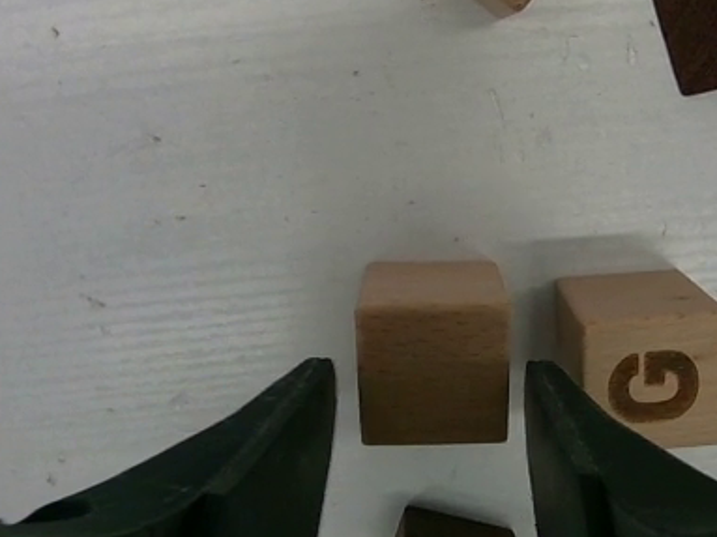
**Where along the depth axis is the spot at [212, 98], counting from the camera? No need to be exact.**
16 centimetres

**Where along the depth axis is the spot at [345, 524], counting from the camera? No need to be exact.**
19 centimetres

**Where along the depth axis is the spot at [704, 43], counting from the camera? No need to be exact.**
14 centimetres

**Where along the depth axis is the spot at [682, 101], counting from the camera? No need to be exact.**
15 centimetres

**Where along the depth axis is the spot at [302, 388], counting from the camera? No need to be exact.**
13 centimetres

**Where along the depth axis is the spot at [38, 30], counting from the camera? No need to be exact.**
16 centimetres

